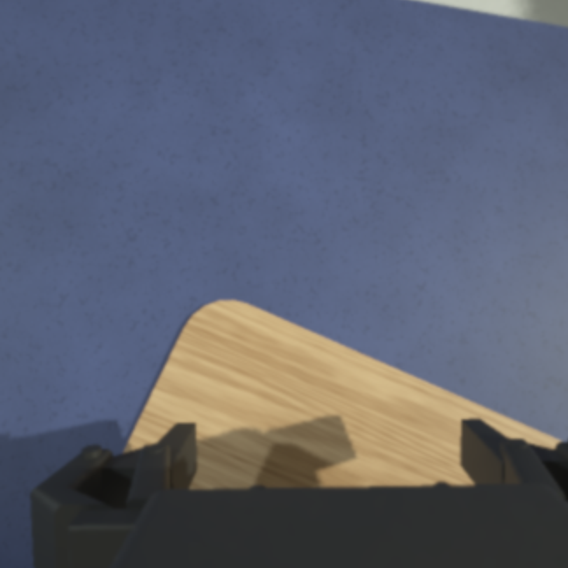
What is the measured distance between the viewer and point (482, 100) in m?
0.193

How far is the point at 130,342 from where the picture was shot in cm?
16.1

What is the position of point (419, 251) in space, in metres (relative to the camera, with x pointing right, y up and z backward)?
(0.053, 0.013, -0.177)

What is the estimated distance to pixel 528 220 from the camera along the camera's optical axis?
183 mm

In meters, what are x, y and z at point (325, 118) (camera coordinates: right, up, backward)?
(0.017, 0.067, -0.184)

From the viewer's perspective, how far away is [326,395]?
6.36 inches

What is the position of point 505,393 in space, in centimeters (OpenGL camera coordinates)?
(8.3, -4.1, -16.9)

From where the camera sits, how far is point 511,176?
0.187 m

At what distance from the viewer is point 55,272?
0.535 feet

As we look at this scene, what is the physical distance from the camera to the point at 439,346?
0.557 feet

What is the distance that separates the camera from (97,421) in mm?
155

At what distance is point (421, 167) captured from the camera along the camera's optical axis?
184 millimetres
